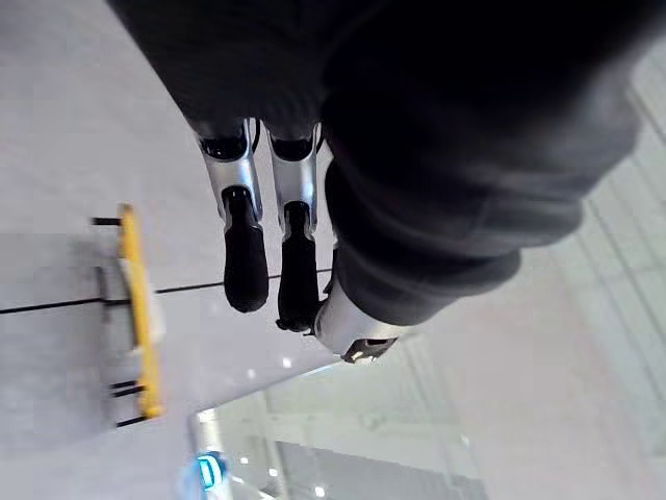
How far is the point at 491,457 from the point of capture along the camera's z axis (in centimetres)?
101.4

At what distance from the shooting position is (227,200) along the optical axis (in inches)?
5.32

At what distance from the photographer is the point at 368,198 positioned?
0.080 metres

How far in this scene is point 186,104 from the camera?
0.087m

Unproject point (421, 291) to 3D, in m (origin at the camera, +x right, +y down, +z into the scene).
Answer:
(0.025, 0.009, 0.097)

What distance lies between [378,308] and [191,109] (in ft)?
0.291

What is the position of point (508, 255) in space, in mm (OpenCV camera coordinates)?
(49, -2, 92)

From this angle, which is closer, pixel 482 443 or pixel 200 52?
pixel 200 52

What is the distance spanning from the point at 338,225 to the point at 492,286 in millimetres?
53

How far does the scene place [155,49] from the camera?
0.063 m

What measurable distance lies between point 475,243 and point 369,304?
51 mm

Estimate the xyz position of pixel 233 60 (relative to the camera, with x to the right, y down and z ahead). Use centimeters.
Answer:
(-2.2, -4.2, 6.6)

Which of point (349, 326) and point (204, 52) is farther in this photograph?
point (349, 326)

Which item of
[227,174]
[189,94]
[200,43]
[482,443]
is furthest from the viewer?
[482,443]

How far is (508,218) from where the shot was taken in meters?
0.075

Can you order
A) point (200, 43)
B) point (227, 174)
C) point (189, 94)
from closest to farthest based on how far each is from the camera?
point (200, 43) < point (189, 94) < point (227, 174)

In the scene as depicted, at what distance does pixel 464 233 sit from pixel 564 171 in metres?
0.023

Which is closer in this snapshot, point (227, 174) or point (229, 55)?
point (229, 55)

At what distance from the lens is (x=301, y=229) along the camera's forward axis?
147 mm

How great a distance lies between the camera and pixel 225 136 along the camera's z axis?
0.108 m

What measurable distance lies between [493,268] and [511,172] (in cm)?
3.7

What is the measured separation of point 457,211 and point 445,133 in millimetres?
20

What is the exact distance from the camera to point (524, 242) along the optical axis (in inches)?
3.30
